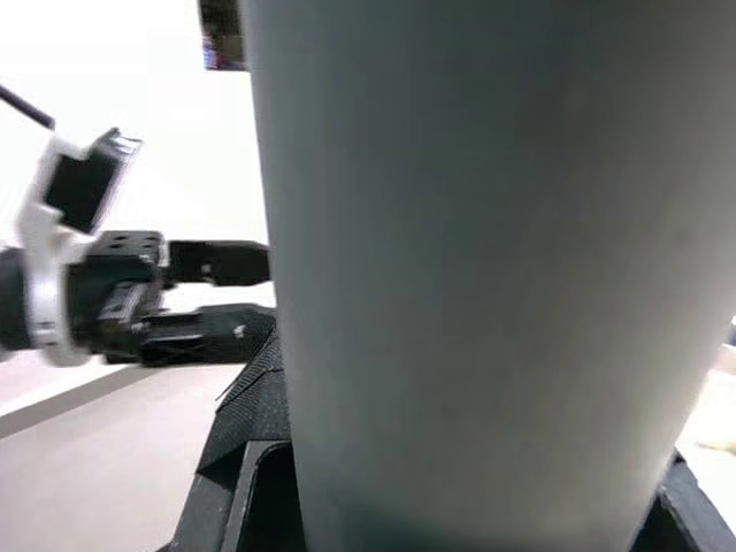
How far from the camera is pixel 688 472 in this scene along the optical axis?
0.071 meters

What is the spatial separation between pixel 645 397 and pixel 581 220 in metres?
0.023

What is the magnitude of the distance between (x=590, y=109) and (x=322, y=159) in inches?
1.10

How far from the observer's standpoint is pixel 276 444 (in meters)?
0.063

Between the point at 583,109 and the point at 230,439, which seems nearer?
the point at 583,109

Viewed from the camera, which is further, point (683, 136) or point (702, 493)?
point (702, 493)

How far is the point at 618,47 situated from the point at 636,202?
0.014 metres

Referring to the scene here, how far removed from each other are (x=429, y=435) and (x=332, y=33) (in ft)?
0.148

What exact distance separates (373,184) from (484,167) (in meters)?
0.011

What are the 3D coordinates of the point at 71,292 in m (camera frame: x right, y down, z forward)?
(-0.129, 0.009, 0.199)

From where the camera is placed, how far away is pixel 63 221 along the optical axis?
0.183 m

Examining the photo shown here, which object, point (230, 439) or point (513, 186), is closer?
point (513, 186)

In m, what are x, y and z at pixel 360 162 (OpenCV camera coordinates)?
(-0.001, -0.011, 0.049)

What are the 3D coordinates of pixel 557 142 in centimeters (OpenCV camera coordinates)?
(1.6, -1.2, 4.1)

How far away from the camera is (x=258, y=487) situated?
0.201ft

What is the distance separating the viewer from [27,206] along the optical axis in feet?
0.585

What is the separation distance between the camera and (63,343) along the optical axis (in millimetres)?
199

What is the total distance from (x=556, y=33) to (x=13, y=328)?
0.230m

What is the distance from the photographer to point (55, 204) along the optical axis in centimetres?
17.9

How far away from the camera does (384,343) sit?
51 mm

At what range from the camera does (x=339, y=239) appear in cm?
5.3
